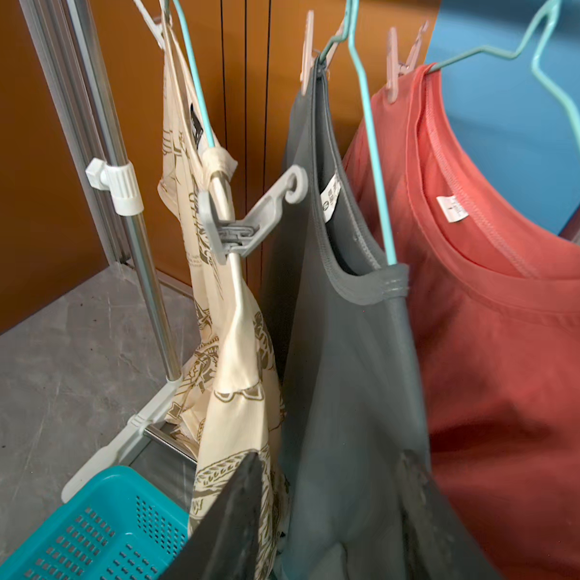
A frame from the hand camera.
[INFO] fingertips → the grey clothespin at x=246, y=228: 10.1 centimetres
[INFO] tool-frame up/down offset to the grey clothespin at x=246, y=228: up by 4.2 centimetres
